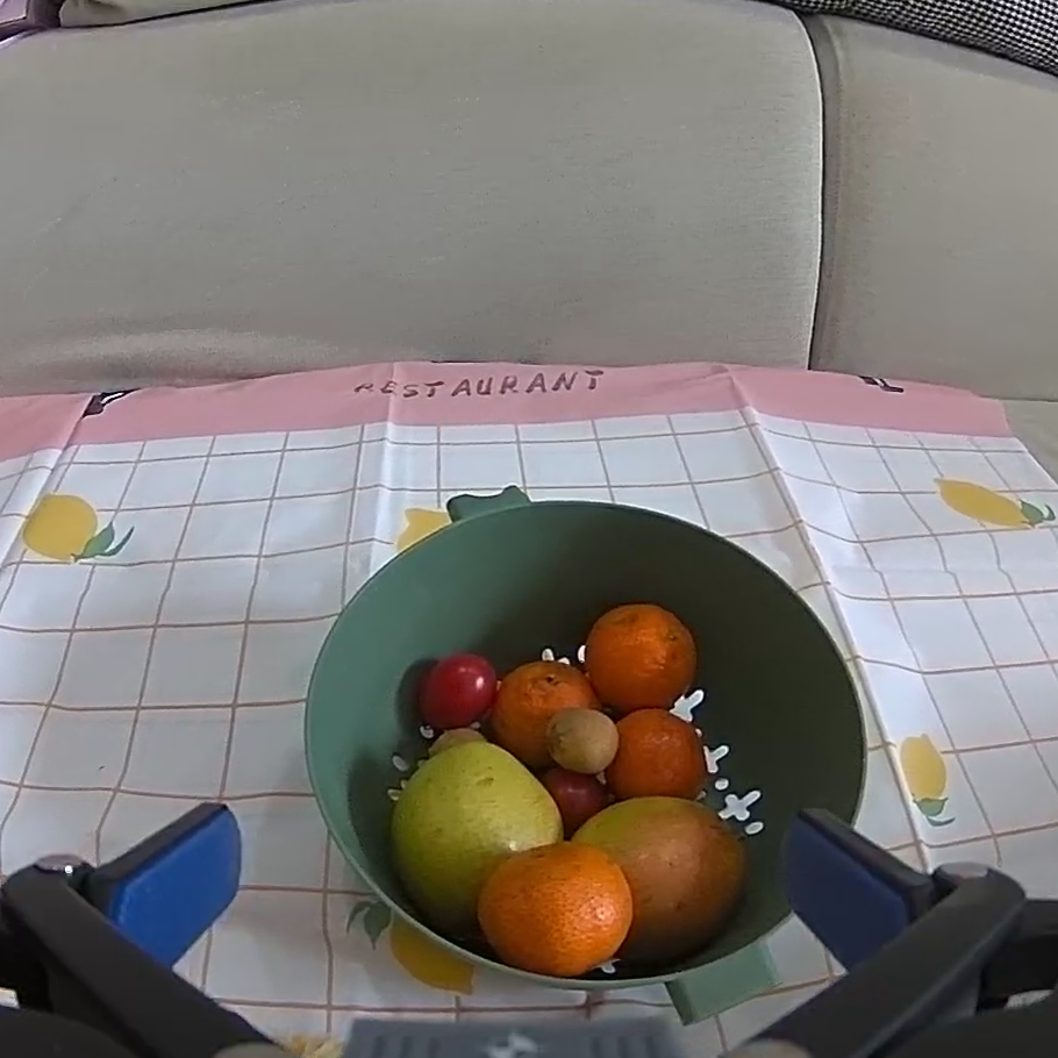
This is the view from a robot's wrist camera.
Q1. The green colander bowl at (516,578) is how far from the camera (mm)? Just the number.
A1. 370

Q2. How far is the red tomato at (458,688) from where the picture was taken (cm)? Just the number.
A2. 35.5

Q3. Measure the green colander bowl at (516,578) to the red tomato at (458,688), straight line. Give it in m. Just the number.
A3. 0.053

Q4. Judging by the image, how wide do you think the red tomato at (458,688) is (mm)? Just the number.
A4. 32

